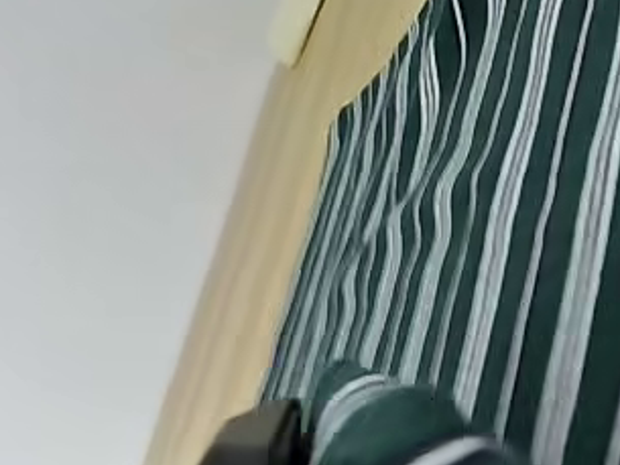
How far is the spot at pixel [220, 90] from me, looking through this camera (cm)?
approximately 76.1 centimeters
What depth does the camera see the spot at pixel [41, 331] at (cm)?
approximately 60.9 centimeters
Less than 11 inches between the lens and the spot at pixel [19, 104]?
nope
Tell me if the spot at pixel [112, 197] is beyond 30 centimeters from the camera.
yep
